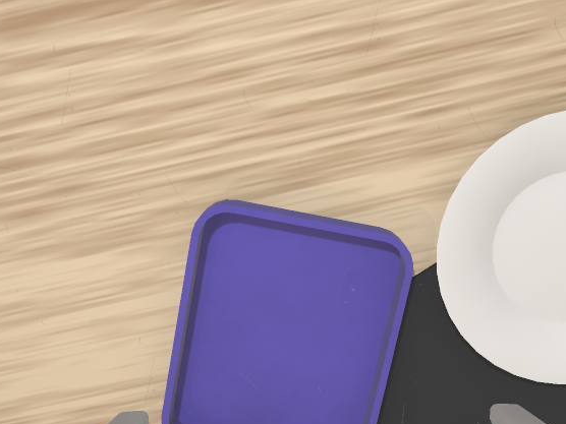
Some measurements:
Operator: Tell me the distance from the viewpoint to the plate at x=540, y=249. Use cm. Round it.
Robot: 34 cm
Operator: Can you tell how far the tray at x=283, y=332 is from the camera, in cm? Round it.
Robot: 35 cm
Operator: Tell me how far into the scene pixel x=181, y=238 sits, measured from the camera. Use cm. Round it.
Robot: 35 cm
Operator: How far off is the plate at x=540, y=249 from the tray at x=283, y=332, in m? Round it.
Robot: 0.17 m
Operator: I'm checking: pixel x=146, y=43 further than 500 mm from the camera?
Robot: No
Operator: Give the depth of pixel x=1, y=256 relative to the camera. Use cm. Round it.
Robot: 35 cm
